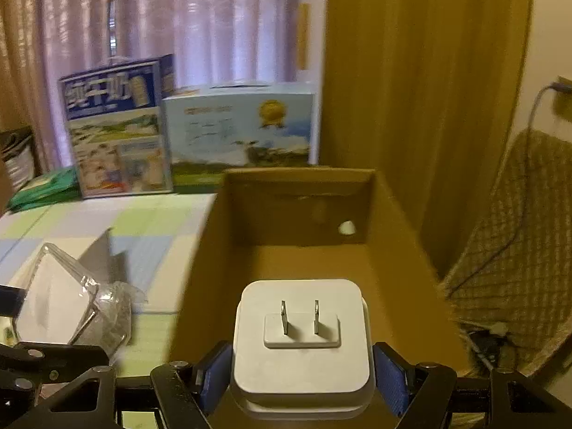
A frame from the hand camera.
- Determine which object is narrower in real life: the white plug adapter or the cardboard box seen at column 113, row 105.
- the white plug adapter
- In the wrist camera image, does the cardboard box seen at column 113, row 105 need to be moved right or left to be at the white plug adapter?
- right
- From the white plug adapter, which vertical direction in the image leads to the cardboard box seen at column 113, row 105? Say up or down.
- up
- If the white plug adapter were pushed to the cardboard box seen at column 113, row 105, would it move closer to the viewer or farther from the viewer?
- farther
